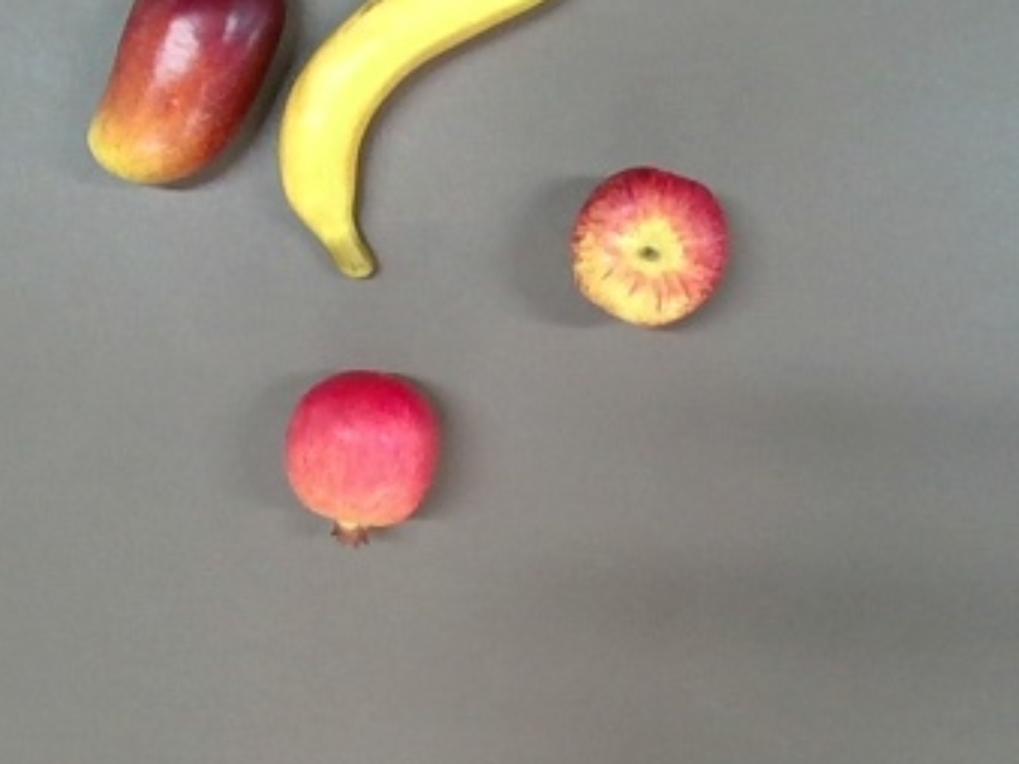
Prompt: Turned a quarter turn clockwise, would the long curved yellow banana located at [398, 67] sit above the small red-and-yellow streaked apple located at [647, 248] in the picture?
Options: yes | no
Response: yes

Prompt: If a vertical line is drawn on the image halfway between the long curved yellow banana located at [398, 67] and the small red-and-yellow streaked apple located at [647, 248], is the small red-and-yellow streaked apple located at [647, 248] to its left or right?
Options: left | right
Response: right

